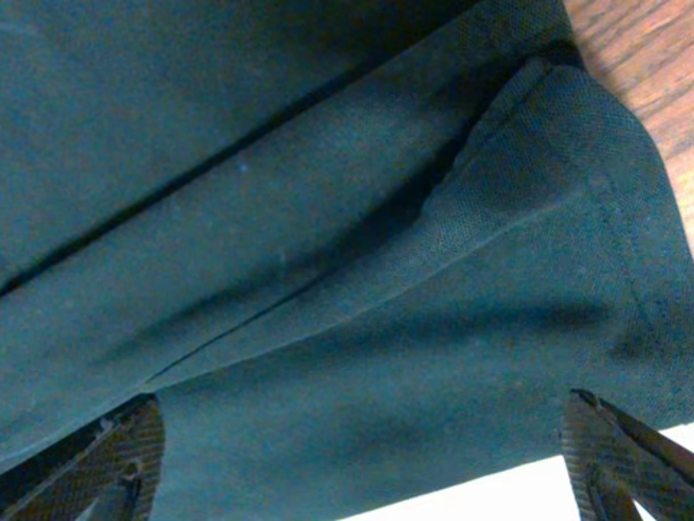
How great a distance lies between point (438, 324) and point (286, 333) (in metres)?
0.056

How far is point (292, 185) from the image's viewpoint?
159 mm

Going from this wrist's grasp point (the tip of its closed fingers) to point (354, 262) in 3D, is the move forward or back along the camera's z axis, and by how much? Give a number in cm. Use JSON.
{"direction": "forward", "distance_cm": 6.7}

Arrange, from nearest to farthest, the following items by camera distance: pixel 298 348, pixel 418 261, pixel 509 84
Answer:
pixel 509 84 → pixel 418 261 → pixel 298 348

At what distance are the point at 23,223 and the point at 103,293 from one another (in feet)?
0.137

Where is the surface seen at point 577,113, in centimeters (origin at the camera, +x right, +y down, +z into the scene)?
(6.5, -4.1, 12.9)

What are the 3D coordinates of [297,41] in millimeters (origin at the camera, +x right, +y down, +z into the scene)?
(-15, -67, 144)

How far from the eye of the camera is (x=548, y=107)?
5.08 inches

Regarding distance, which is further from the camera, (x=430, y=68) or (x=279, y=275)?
(x=279, y=275)

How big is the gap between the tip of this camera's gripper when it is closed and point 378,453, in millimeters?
108

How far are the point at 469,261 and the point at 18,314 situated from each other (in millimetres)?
175

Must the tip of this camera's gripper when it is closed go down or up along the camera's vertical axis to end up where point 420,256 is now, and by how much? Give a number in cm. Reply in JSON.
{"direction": "up", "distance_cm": 3.6}

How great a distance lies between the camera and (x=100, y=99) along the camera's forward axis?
0.529ft

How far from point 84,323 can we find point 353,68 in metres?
0.140

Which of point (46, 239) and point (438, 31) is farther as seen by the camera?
point (46, 239)

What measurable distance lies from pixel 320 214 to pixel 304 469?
0.113 m

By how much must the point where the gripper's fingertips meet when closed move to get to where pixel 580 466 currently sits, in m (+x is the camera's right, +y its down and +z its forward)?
(0.041, 0.004, -0.009)

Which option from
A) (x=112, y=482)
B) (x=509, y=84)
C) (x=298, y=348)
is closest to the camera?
(x=112, y=482)

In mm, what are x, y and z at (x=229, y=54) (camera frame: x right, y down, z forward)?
(-37, -65, 149)

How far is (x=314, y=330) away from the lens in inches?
6.81

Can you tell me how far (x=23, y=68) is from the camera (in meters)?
0.162

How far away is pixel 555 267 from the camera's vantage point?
15.4 centimetres

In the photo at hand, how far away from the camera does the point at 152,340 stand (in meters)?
0.184

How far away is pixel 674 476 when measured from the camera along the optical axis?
0.063m

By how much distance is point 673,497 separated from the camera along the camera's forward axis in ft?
0.201

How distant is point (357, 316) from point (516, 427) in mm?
75

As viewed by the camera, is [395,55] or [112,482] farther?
[395,55]
